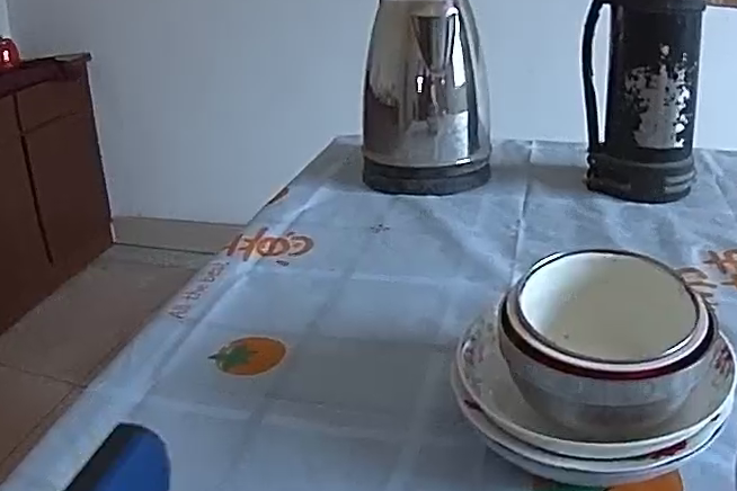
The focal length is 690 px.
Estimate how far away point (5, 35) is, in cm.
232.4
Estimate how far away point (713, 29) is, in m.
1.92
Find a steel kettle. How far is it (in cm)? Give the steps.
Position in the image: (427, 83)
Edge pixels: (363, 83), (486, 83)
Span in pixels = 486 − 363 = 123 px
Actual span ≈ 14.7 cm
Distance from the camera = focal length × actual span / span in pixels = 690 × 14.7 / 123 = 82.5 cm
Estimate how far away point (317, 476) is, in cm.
38.8
